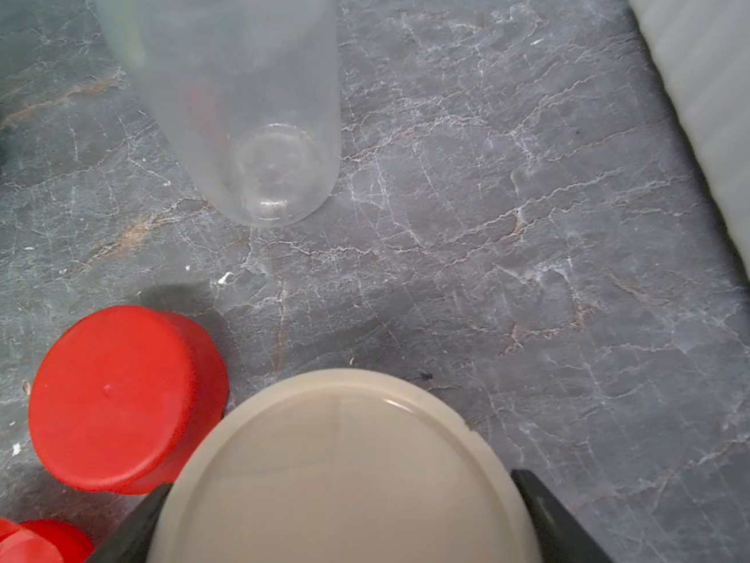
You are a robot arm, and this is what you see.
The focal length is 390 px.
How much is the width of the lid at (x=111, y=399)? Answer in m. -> 0.063
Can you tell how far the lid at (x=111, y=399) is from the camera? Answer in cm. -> 14.6
